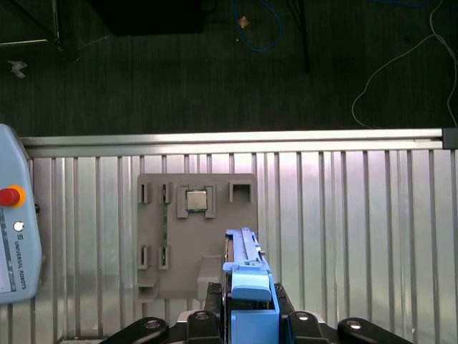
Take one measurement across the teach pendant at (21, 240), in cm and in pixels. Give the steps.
True span ≈ 26.2 cm
Endpoints: (21, 142), (21, 301)
Span in the image = 301 − 142 = 159 px
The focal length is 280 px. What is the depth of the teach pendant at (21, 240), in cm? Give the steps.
Depth = focal length × true span / span in the image = 280 × 26.2 / 159 = 46.1 cm
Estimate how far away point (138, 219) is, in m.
0.491
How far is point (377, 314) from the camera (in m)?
0.497
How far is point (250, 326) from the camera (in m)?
0.117
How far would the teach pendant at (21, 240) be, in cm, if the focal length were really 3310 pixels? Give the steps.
Depth = focal length × true span / span in the image = 3310 × 26.2 / 159 = 545.4 cm
